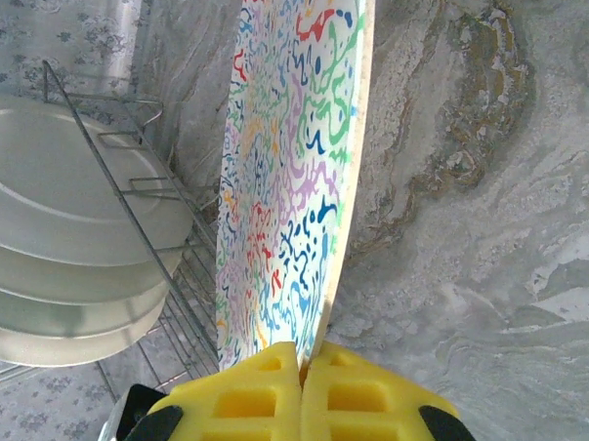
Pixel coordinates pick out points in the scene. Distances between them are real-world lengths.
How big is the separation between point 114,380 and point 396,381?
0.99 meters

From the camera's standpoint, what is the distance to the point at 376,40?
0.26 m

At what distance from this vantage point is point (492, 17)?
0.21 meters

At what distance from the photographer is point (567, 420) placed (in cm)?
21.9

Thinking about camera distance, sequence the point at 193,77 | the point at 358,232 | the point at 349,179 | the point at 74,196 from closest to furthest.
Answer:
the point at 349,179 → the point at 358,232 → the point at 74,196 → the point at 193,77

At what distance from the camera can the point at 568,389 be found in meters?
0.22

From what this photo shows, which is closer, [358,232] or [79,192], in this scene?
[358,232]

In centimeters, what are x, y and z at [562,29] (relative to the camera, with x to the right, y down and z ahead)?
(13.4, -9.5, 18.8)

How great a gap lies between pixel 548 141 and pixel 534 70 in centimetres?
3.8

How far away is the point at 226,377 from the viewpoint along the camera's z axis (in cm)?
7.4

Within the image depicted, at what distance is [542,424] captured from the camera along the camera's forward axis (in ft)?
0.75

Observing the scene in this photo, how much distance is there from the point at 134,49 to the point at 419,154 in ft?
1.43

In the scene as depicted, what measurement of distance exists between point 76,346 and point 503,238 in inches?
16.06

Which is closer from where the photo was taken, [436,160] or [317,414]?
[317,414]

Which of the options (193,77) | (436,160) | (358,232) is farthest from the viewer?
(193,77)

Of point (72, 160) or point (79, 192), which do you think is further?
point (72, 160)

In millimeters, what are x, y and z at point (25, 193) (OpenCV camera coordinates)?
(-213, -21, 301)

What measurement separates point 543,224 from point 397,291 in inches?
4.37

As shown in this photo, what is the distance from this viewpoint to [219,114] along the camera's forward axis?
39.9 cm

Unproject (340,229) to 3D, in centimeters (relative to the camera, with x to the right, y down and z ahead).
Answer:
(1.0, 0.2, 8.7)

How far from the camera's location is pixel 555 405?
223mm

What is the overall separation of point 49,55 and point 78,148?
0.17 m

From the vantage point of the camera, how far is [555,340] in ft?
0.71
